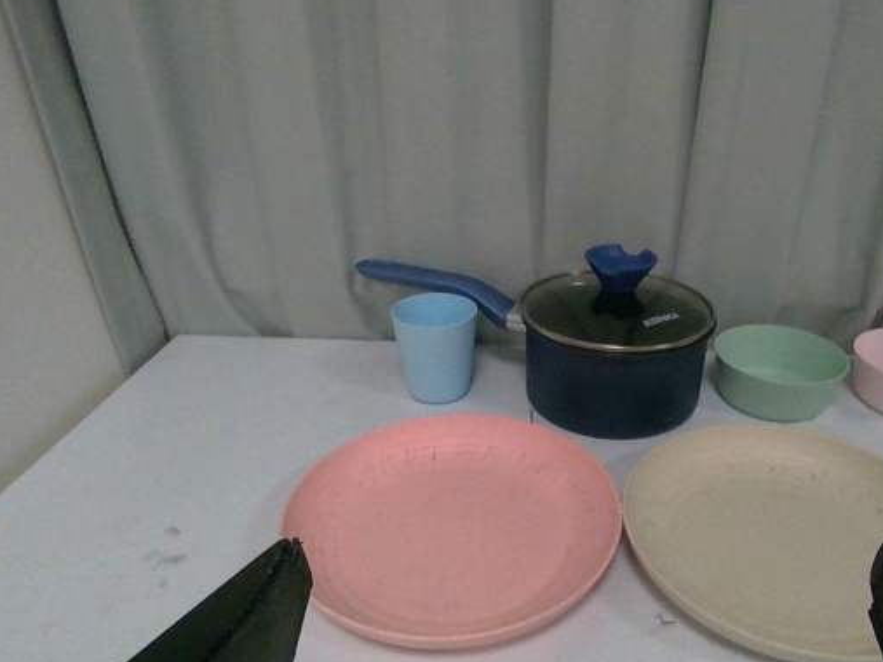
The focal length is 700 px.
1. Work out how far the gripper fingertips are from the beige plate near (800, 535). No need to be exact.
About 426 millimetres straight-line.
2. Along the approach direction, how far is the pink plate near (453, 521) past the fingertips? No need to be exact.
The pink plate near (453, 521): 305 millimetres.
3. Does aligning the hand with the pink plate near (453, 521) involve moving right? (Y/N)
N
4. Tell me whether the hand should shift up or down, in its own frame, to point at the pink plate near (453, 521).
For pointing at the pink plate near (453, 521), the required vertical shift in the gripper's own frame is down.
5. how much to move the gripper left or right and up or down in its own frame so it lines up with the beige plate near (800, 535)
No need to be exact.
The gripper should go 191 millimetres to the right and 249 millimetres down.
